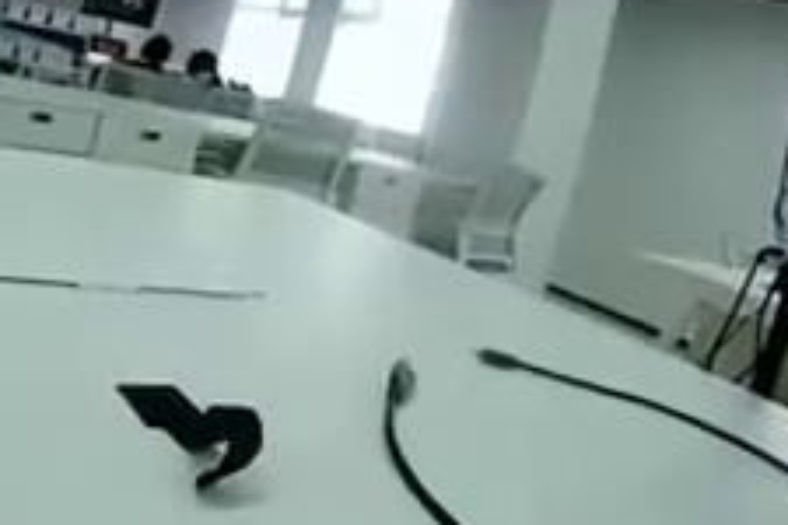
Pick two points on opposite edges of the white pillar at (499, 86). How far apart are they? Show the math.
Actual size ~ 103.8 cm
Edge pixels: (442, 74), (593, 108)
Size in the image = sqrt((593 - 442)**2 + (108 - 74)**2) = 155 px
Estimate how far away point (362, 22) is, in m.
6.203
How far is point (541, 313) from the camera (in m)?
0.826
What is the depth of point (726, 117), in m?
4.496
